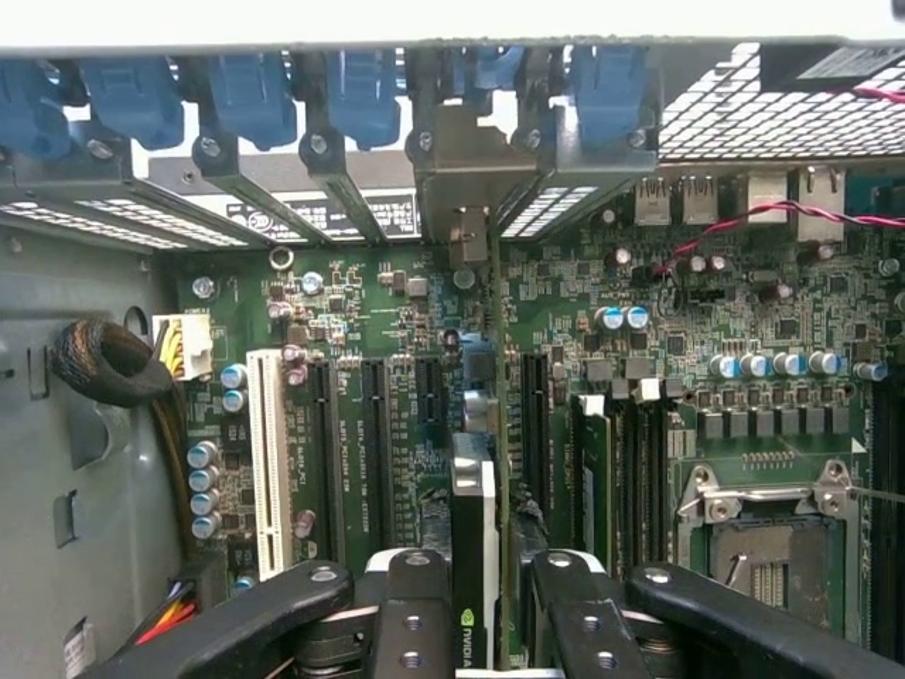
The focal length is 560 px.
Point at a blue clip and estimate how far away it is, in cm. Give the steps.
Pixel: (362, 94)
Opposite edges: (329, 101), (395, 97)
Apparent size = sqrt((395 - 329)^2 + (101 - 97)^2) = 66 px
True size: about 1.1 cm
Depth = focal length * true size / apparent size = 560 * 1.1 / 66 = 9.3 cm
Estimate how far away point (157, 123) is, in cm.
9.5
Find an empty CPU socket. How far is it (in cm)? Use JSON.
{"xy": [772, 546], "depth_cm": 22.5}
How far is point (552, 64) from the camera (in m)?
0.10
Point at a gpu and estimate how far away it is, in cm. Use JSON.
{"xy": [475, 558], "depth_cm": 14.3}
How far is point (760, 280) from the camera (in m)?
0.22
